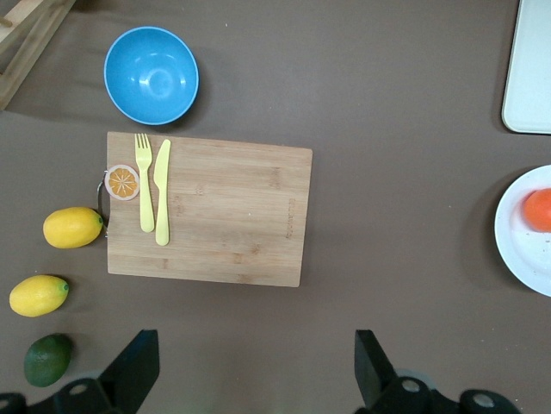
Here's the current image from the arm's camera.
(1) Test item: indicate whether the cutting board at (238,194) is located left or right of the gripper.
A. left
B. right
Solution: A. left
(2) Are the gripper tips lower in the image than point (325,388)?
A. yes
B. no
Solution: B. no
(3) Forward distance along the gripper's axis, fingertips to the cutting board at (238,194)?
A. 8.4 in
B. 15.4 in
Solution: B. 15.4 in
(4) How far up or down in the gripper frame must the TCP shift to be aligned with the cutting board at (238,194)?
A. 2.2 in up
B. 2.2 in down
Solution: A. 2.2 in up
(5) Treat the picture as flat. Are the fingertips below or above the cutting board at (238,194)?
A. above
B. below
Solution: B. below
